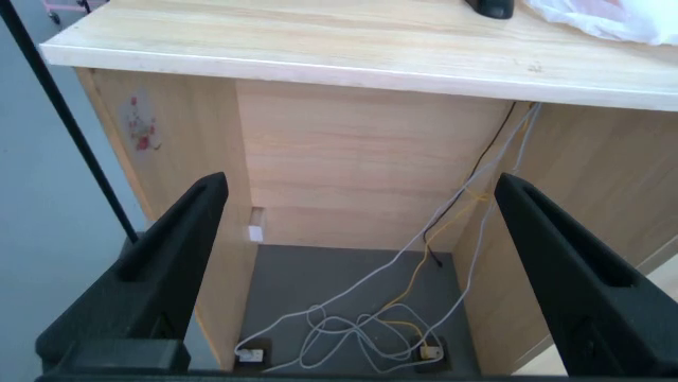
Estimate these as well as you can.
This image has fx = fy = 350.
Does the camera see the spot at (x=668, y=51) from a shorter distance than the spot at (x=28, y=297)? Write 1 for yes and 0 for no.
1
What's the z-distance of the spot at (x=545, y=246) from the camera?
10.4cm
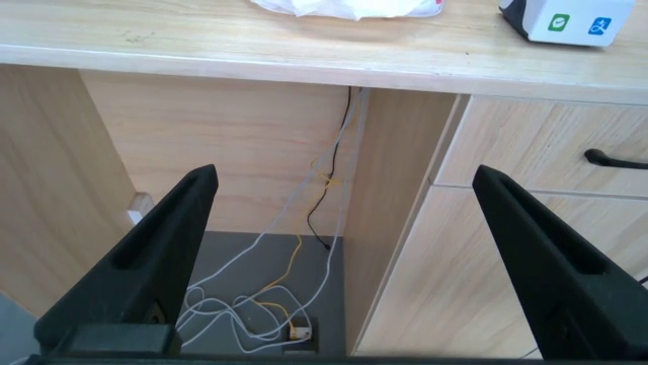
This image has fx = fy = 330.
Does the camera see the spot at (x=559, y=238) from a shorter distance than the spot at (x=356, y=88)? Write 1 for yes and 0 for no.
1
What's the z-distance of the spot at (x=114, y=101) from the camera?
92.6cm
